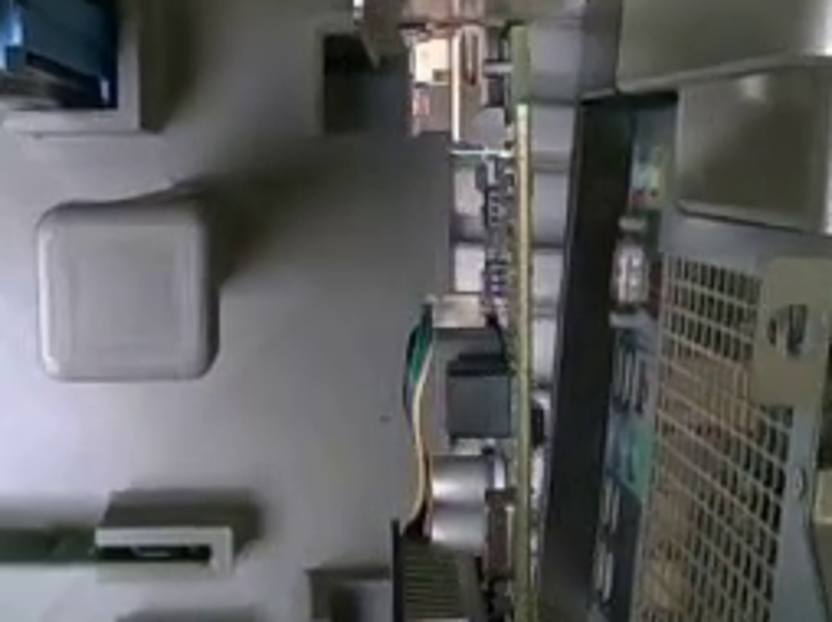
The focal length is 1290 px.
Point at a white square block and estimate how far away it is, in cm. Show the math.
Position in the image: (126, 263)
Edge pixels: (37, 288), (211, 288)
Size in the image = 211 - 37 = 174 px
Physical size ≈ 2.8 cm
Distance from the camera = focal length · physical size / size in the image = 1290 · 2.8 / 174 = 20.8 cm
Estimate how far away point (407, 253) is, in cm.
35.2
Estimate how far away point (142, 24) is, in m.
0.313
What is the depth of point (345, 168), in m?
0.349
